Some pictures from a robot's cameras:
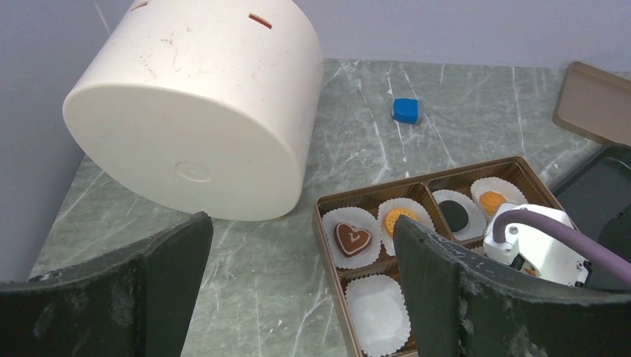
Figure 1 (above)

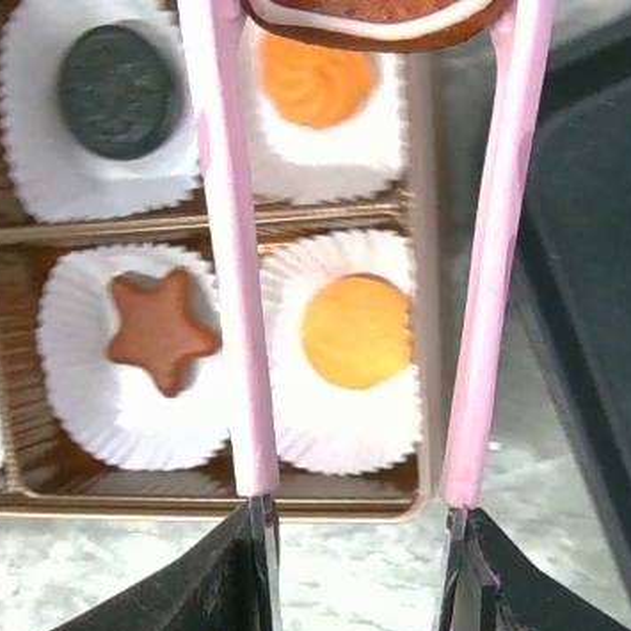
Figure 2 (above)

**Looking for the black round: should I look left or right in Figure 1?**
Right.

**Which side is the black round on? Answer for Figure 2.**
Left.

